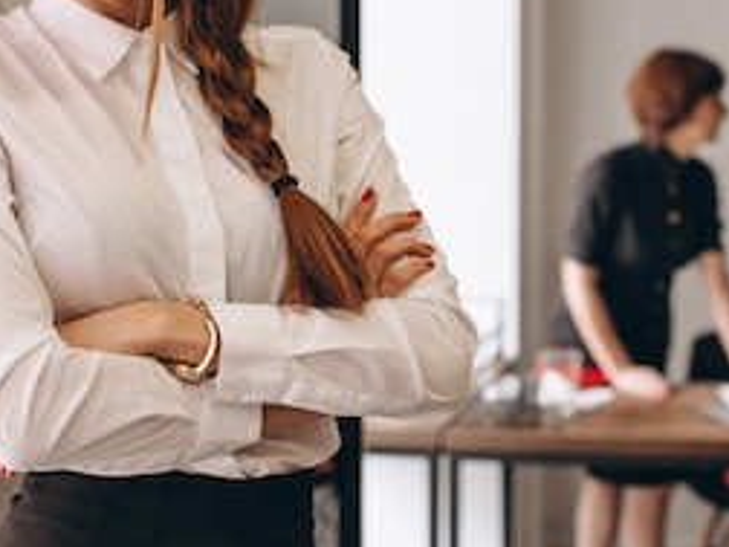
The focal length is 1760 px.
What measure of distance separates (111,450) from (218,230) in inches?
8.5

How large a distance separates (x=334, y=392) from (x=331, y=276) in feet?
0.34

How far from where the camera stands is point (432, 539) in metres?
3.71

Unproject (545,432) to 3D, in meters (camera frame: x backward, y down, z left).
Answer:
(-3.60, 0.33, -0.37)

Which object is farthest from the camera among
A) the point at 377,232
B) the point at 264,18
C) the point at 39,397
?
the point at 264,18

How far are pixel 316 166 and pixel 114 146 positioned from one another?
250mm

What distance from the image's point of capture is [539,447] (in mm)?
3565

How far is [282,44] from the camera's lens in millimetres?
1724

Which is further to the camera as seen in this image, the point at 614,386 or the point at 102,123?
the point at 614,386

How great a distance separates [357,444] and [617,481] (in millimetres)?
1798

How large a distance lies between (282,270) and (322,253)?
56 mm

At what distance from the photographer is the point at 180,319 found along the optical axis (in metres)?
1.46

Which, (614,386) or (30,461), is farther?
(614,386)

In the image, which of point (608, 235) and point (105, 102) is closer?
point (105, 102)

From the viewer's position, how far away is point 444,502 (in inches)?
193

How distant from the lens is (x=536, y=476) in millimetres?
5310

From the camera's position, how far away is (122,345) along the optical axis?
1444 millimetres

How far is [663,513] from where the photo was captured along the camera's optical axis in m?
4.43

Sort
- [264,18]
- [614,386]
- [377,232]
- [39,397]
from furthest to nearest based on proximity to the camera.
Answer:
[614,386]
[264,18]
[377,232]
[39,397]

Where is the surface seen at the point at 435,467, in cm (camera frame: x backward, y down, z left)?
(-363, 40, -15)

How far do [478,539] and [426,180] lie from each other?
1.02 meters

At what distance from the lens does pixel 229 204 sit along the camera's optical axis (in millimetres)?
1544

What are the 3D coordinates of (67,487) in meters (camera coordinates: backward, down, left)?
(-1.49, 0.18, 0.24)
